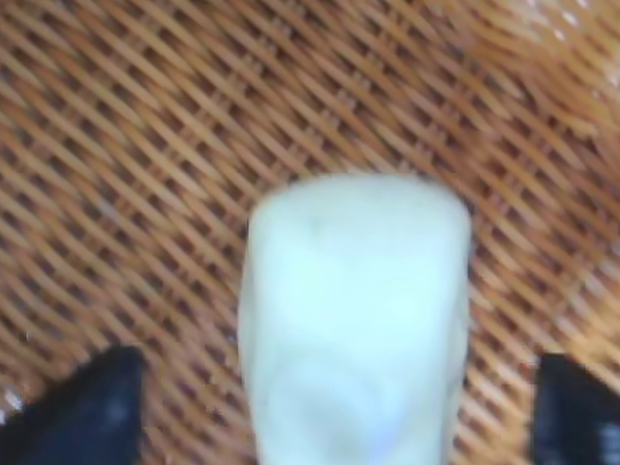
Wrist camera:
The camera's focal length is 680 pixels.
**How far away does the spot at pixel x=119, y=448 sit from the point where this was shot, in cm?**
about 11.2 centimeters

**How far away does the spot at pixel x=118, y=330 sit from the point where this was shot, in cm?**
about 14.4 centimeters

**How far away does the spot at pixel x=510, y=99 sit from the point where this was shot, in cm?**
about 13.7 centimeters

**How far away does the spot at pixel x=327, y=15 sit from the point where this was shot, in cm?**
about 13.9 centimeters

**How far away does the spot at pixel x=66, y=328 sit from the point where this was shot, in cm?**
about 14.4 centimeters

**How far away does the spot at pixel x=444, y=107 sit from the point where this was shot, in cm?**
about 13.8 centimeters

